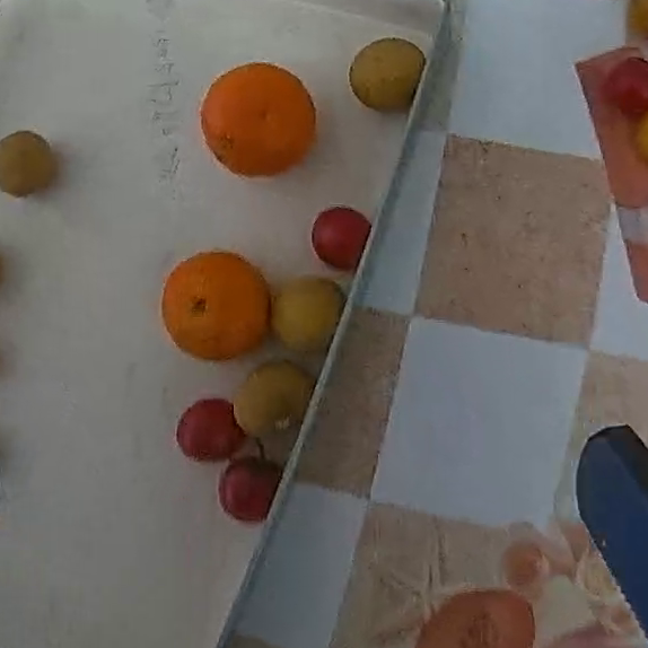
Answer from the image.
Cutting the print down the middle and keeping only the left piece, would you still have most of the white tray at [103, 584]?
yes
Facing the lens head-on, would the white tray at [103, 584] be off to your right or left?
right
